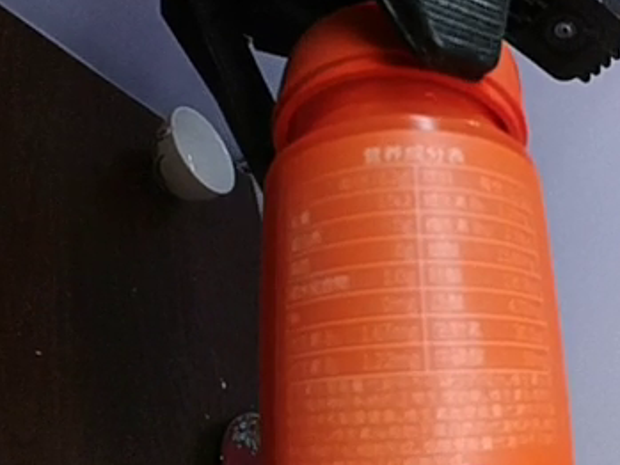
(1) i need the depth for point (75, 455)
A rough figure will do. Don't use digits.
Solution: Forty-two centimetres
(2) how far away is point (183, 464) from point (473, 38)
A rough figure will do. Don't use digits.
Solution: Fifty-one centimetres
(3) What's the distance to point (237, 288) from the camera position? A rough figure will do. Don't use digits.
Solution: Seventy-six centimetres
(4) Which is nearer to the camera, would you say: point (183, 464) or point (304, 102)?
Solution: Point (304, 102)
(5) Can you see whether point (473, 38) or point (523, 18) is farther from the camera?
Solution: Point (523, 18)
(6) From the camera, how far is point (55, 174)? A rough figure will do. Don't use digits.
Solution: Fifty-five centimetres
